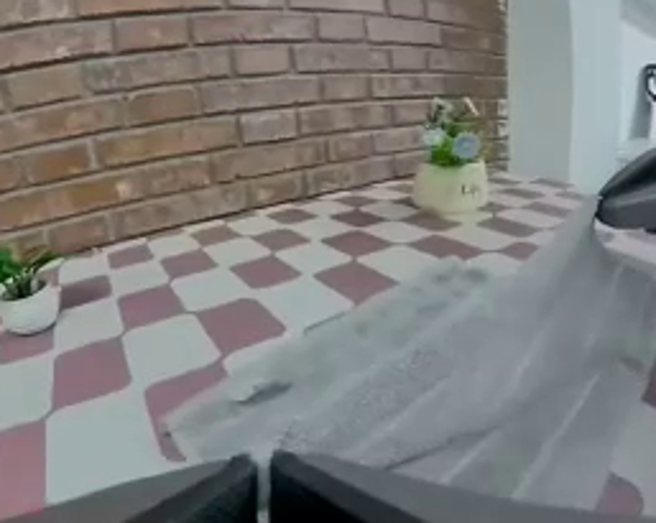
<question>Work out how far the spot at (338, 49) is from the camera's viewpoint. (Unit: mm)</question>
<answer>709 mm.</answer>
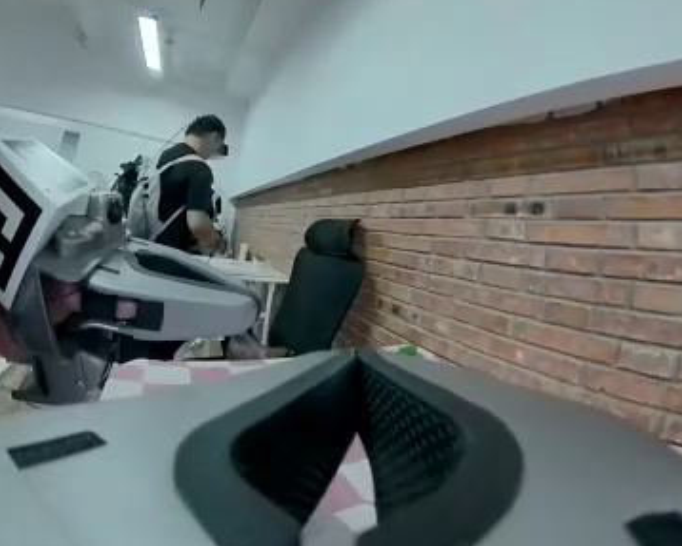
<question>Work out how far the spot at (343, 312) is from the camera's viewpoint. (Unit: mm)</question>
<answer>1073 mm.</answer>
